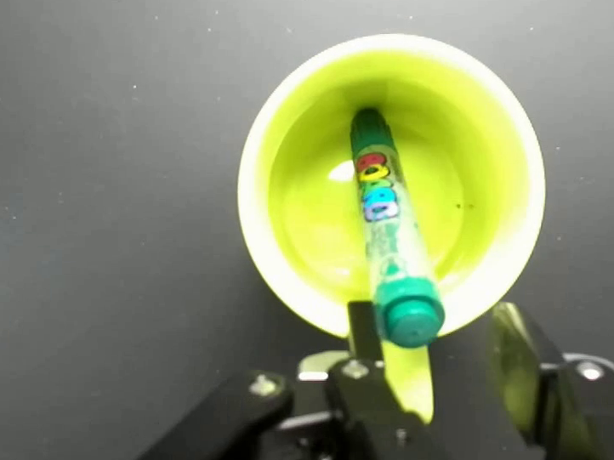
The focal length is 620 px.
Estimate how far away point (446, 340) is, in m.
0.28
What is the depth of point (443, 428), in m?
0.28
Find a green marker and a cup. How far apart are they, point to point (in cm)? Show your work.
Green marker: at (400, 264), depth ≈ 17.5 cm
Cup: at (400, 73), depth ≈ 18.6 cm
Difference in the image plane ≈ 5.7 cm
Depth difference = 18.6 − 17.5 = 1.1 cm
Distance = √(difference in the image plane² + depth difference²) = √(5.7² + 1.1²) = 5.8 cm
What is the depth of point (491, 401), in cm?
27.6
